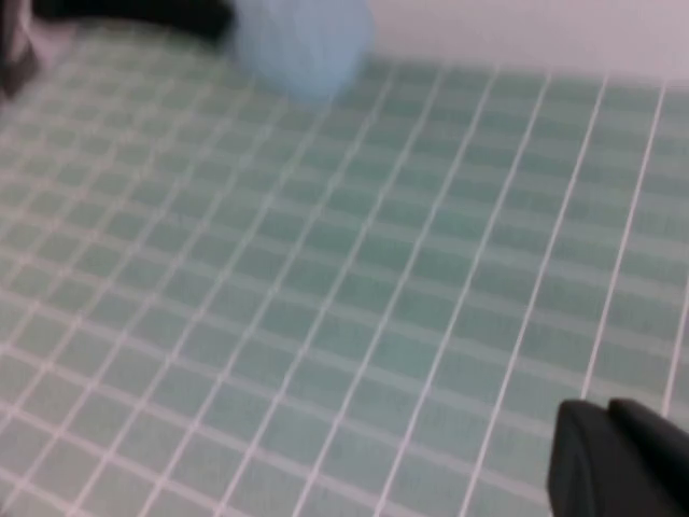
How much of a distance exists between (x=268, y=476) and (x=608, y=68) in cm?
45.0

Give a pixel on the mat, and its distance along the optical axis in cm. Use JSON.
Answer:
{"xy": [322, 322], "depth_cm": 49.5}

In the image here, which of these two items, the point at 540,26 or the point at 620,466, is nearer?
the point at 620,466

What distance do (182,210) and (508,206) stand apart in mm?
287

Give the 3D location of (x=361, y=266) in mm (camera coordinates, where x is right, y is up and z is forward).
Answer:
(21, -1, 523)

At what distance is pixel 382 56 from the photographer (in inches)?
26.56

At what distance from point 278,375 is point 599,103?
0.383 meters

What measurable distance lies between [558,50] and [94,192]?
0.445 meters

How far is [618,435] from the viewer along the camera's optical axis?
0.317 feet

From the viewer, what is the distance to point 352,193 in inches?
22.59

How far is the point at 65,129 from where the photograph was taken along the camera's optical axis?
26.93 inches

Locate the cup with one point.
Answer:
(301, 42)

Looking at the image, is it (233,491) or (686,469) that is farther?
(233,491)

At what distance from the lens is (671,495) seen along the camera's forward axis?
0.262ft

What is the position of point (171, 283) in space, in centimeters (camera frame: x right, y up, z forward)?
(-13.6, -1.5, 53.7)

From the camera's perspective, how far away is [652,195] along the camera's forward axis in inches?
20.71

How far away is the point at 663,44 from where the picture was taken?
1.770 feet

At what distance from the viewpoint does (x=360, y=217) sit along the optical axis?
0.556 metres
